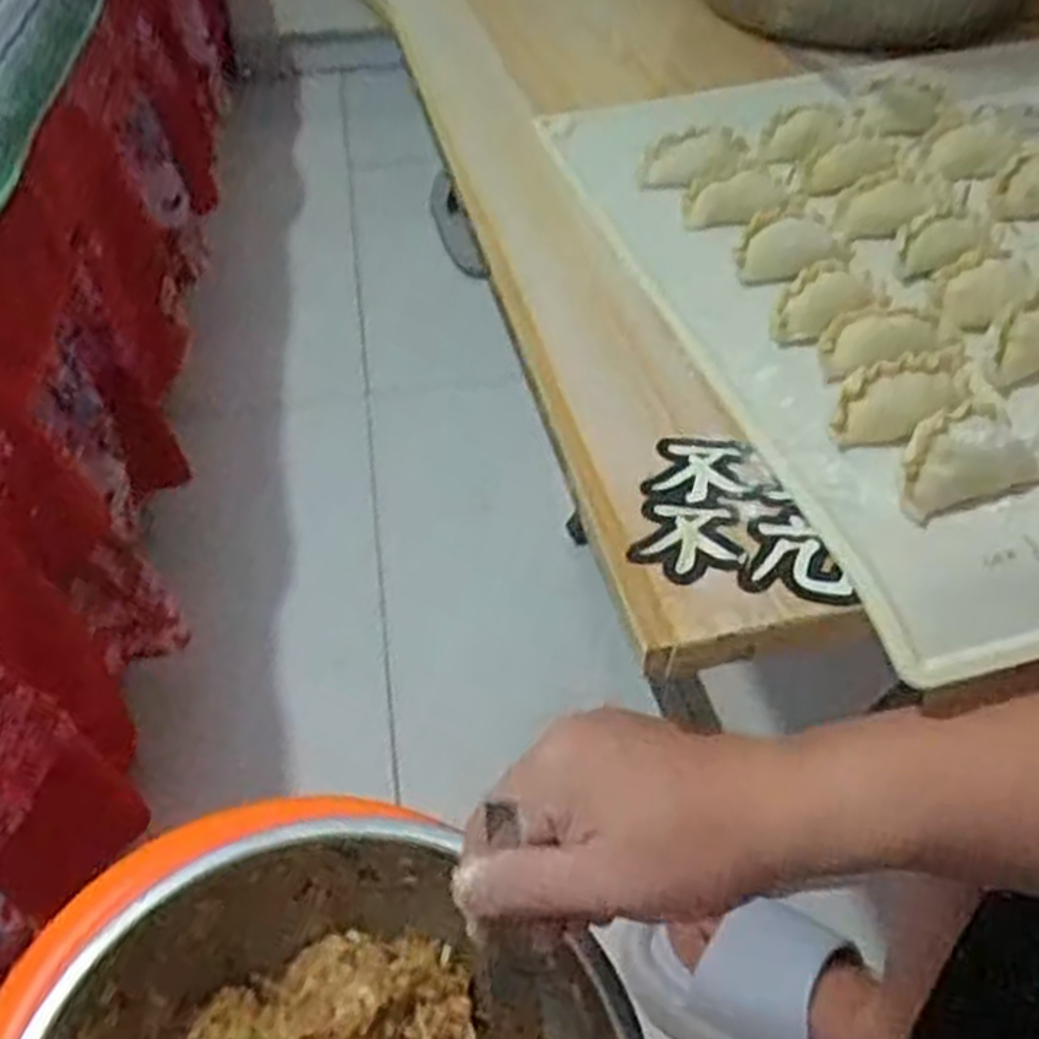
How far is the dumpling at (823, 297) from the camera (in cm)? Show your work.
Opposite edges: (773, 338), (863, 274)
Real size: about 4.6 cm
Size in pixels = sqrt((863 - 773)^2 + (338 - 274)^2) = 110 px
Focal length: about 1040 px
Depth = focal length * real size / size in pixels = 1040 * 4.6 / 110 = 43.5 cm
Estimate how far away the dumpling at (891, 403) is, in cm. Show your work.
Opposite edges: (829, 423), (969, 381)
Real size: about 5.4 cm
Size in pixels = sqrt((969 - 829)^2 + (423 - 381)^2) = 146 px
Depth = focal length * real size / size in pixels = 1040 * 5.4 / 146 = 38.5 cm
